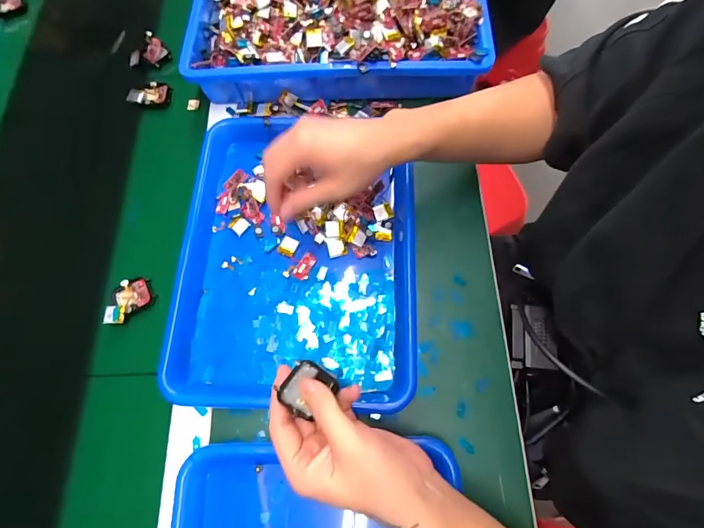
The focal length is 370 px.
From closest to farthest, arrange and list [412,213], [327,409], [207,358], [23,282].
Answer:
1. [327,409]
2. [207,358]
3. [412,213]
4. [23,282]

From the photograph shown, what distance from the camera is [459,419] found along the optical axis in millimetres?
364

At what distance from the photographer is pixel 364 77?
44.4 centimetres

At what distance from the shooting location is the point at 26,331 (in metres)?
0.819

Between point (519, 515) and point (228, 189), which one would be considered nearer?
point (519, 515)

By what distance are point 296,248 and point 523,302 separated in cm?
28.2

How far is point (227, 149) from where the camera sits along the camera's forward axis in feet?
1.522

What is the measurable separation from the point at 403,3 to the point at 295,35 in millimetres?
139

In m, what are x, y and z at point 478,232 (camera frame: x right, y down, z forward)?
(0.145, -0.036, 0.429)

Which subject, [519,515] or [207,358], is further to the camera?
[207,358]

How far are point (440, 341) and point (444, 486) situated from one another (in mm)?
144

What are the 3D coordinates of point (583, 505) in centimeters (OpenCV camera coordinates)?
(22.9, 23.8, 36.9)

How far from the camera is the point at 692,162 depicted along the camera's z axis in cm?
23.1

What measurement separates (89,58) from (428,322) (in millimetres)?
1235

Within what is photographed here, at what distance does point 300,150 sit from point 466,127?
15.7cm

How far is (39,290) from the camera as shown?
833mm

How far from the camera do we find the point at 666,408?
26.6 cm

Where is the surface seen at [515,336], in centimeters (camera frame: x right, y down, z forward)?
(18.7, 8.3, 42.8)

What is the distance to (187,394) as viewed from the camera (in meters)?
0.356

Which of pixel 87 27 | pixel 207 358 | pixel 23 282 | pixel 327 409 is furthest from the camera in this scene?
pixel 87 27

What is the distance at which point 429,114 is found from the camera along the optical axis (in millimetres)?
354

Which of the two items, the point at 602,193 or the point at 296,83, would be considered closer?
the point at 602,193

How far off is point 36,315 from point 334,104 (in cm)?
83.2
